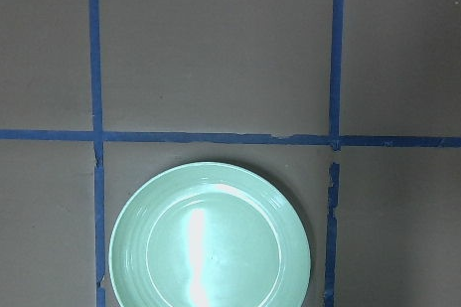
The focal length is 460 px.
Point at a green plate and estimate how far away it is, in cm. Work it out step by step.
Location: (210, 259)
Opposite edges: (109, 261), (310, 261)
Size in the image = 310 - 109 = 201 px
Physical size ≈ 20.7 cm
Depth = focal length * physical size / size in the image = 460 * 20.7 / 201 = 47.4 cm
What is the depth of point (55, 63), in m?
0.47
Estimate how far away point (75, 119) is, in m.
0.48
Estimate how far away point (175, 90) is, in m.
0.47
